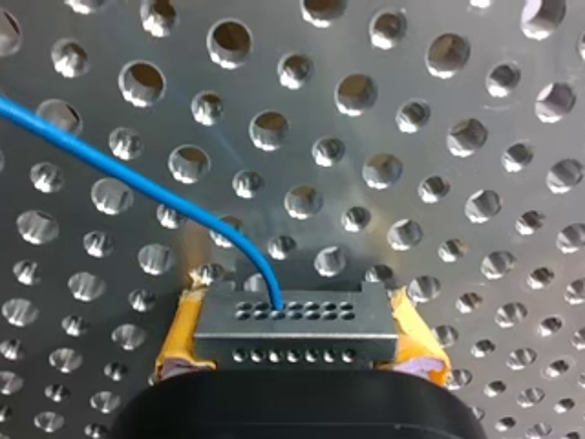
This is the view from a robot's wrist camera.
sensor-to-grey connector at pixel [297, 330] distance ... 4.2in
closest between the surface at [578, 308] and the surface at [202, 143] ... the surface at [202, 143]
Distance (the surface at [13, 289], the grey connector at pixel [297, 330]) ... 3.1in
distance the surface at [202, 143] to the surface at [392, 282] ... 2.5in
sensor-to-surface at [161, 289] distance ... 5.7in
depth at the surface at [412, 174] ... 5.2in
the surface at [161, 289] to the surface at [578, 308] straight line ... 4.7in
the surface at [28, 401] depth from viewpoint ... 6.4in
